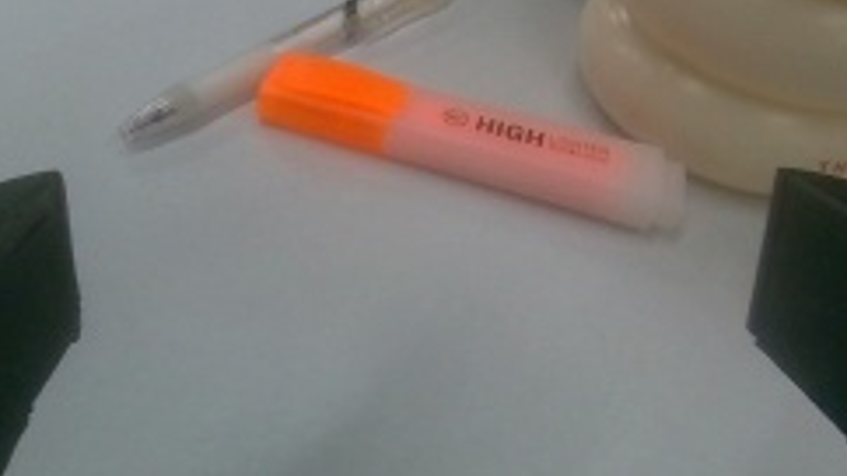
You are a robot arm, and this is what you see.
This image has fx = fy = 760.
[request] Test: the orange highlighter at pixel (600,176) width greater than 1 centimeter?
[reply] yes
[request] What length does the orange highlighter at pixel (600,176) have?
[reply] I make the orange highlighter at pixel (600,176) about 11.9 centimeters.
